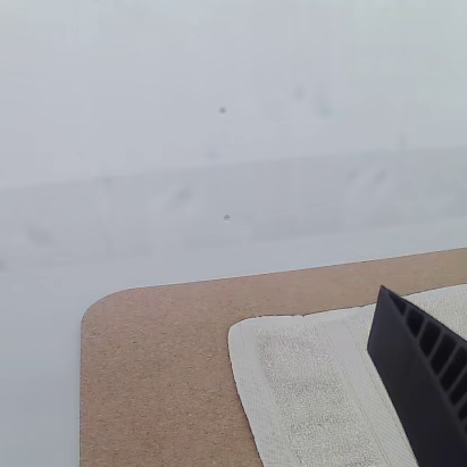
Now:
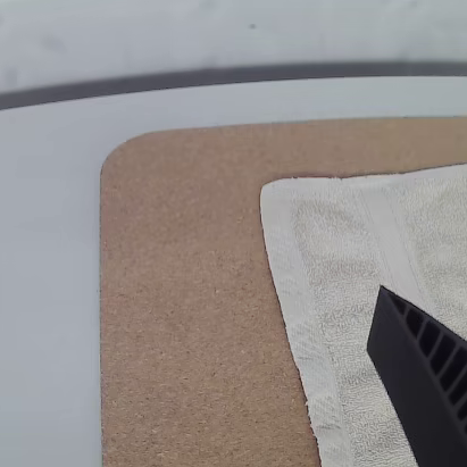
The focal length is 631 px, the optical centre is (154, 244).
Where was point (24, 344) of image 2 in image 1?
[8, 461]
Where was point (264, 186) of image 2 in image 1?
[231, 327]
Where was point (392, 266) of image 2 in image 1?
[355, 382]
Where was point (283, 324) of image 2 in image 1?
[252, 438]
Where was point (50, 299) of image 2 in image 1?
[34, 424]
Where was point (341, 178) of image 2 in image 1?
[303, 315]
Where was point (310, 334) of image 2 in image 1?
[278, 444]
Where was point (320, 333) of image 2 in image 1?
[288, 442]
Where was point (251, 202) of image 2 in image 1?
[220, 342]
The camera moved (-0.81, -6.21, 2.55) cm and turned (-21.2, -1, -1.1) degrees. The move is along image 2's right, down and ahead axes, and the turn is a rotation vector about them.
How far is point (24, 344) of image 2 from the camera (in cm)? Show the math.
In image 1: (8, 461)
Lens distortion: too large to triangulate
Depth ≈ 34.0 cm
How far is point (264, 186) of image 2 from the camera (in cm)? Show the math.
In image 1: (231, 327)
Lens distortion: small
Without the rotation = (231, 327) rotated by (21.2, 1, 1.1) degrees = (245, 92)
Parallax in y = 92 − 186 = -94 px
Pixels from centre = 92 − 244 = -152 px
Depth = (focal length × move down − pixels from centre × move ahead) / parallax = (631 × (-6.21) − (-152) × 2.55) / (-94) = (-3918.51 − (-387.6)) / (-94) = -3530.91 / (-94) = 37.6 cm
